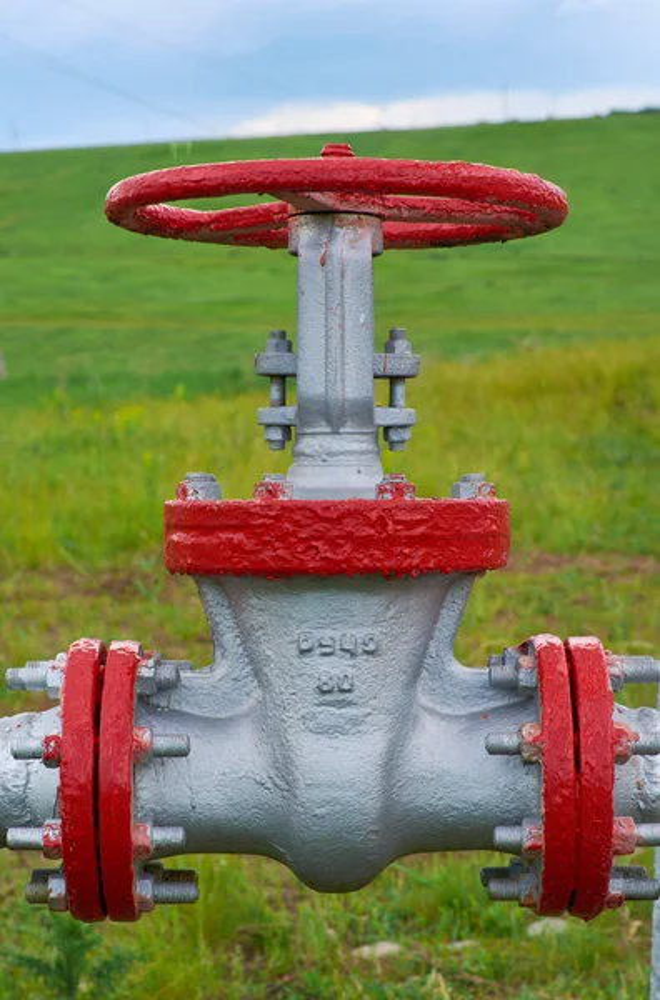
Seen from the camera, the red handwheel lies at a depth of 4 feet.
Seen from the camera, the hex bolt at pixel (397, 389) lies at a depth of 5 feet.
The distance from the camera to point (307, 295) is 5 feet.
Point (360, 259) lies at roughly 5 feet from the camera.
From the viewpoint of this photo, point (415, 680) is 5 feet away.
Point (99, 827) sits 4 feet from the camera.
